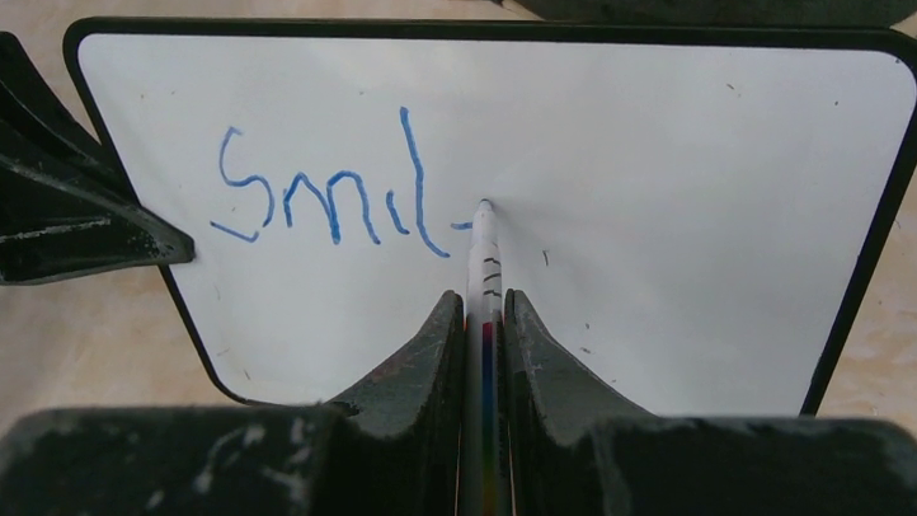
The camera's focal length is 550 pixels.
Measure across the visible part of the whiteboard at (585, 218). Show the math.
Real size ≈ 28.9 cm
Edges: (149, 209), (888, 225)
Apparent size = sqrt((888 - 149)^2 + (225 - 209)^2) = 739 px
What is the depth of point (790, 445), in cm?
3.2
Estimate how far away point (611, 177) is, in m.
0.182
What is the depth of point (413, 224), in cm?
21.4
